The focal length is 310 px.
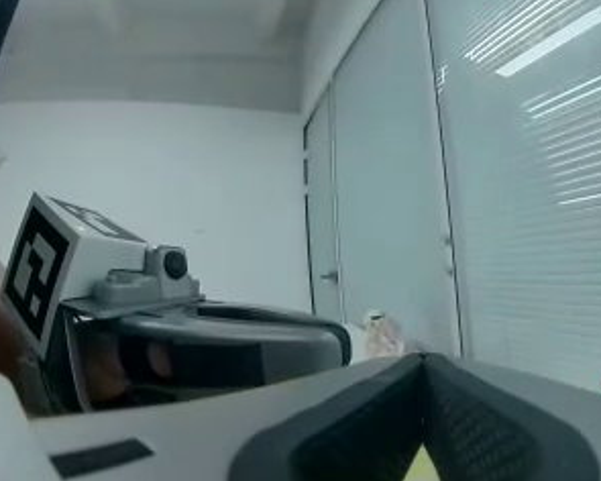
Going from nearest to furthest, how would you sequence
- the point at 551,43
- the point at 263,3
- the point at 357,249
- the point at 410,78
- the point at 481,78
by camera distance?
the point at 551,43 → the point at 481,78 → the point at 410,78 → the point at 357,249 → the point at 263,3

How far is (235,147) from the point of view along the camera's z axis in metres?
2.887

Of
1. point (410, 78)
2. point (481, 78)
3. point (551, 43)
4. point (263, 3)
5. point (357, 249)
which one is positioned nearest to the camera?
point (551, 43)

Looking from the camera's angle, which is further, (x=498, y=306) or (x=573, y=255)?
(x=498, y=306)

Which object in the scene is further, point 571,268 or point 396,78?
point 396,78

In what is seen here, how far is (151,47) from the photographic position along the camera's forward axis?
288.3 cm

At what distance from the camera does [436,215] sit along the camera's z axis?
36.96 inches

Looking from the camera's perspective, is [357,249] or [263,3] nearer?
[357,249]

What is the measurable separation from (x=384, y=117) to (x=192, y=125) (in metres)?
2.137

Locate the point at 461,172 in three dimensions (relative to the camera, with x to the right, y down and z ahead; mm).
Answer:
(470, -203, 810)

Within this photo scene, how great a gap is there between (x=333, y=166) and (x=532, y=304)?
1633 millimetres

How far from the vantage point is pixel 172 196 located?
2738 mm

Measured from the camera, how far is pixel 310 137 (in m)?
2.731

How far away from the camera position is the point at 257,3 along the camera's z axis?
265.7 centimetres

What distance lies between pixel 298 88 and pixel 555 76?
9.856 ft

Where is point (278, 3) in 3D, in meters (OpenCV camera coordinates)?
(-0.387, -2.279, 2.631)

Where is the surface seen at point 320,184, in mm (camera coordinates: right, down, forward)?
(144, -423, 2349)

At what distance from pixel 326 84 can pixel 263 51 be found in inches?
55.62

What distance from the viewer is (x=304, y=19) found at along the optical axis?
116.84 inches

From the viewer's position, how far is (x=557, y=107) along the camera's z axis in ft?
1.519

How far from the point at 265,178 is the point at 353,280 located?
1.538 metres

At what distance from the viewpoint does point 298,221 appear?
2895 millimetres

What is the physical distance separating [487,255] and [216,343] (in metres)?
0.810
